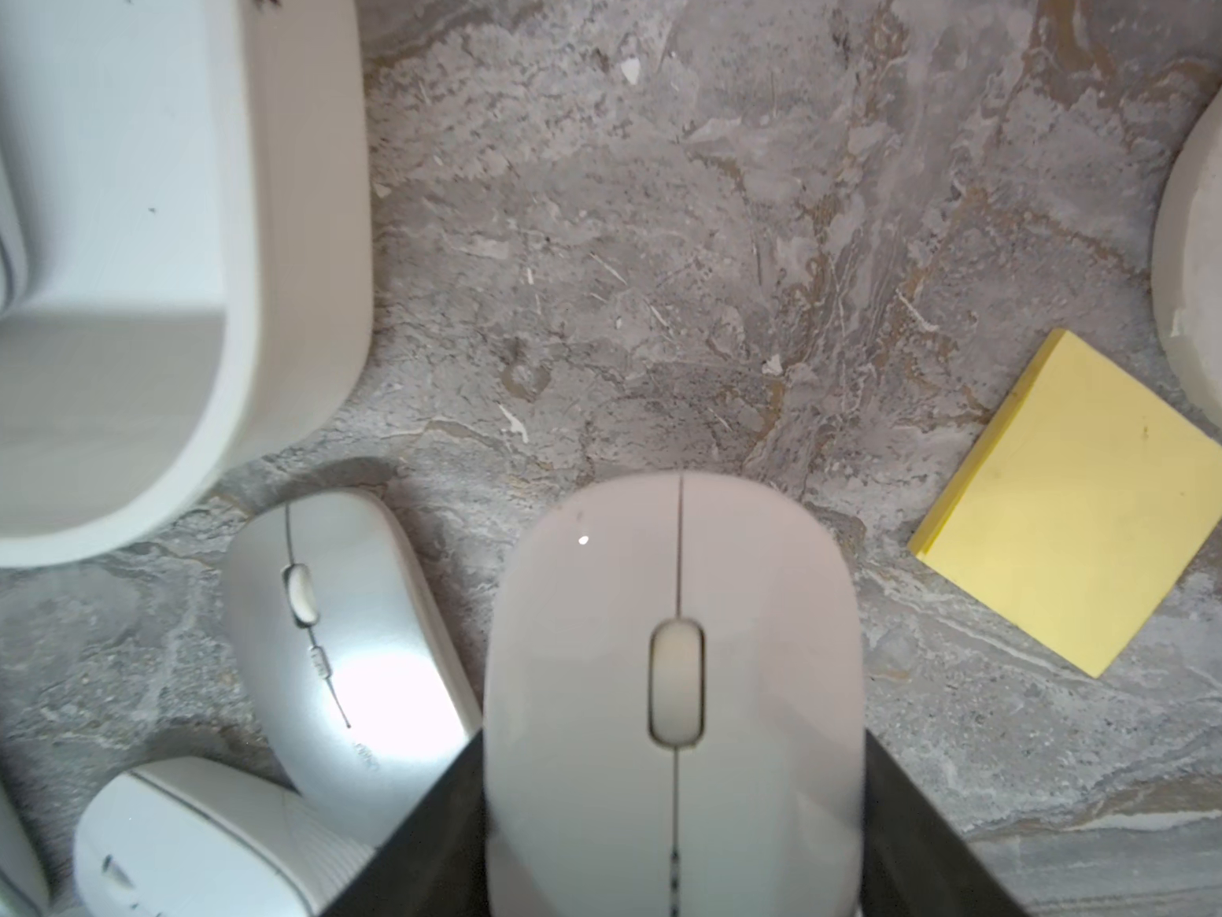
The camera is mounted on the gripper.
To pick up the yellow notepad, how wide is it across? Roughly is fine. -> The span of the yellow notepad from edge to edge is 8 centimetres.
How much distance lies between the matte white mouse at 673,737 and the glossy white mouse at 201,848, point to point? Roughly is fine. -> Straight-line distance, the matte white mouse at 673,737 to the glossy white mouse at 201,848: 18 centimetres.
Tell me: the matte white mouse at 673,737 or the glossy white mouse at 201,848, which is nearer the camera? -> Looking at the matte white mouse at 673,737 and the glossy white mouse at 201,848, what sits nearer the lens is the matte white mouse.
